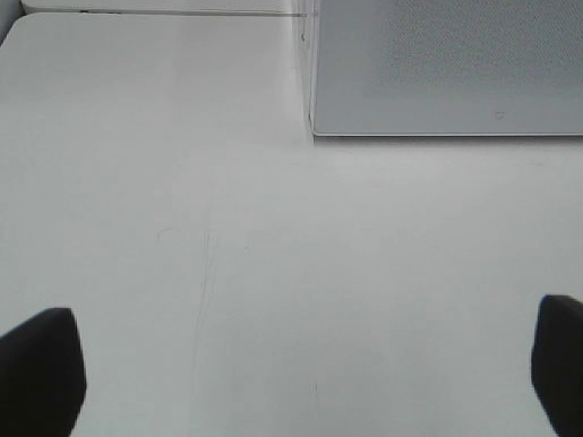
jaw tip to the microwave @ x=421, y=45 distance:
38 cm
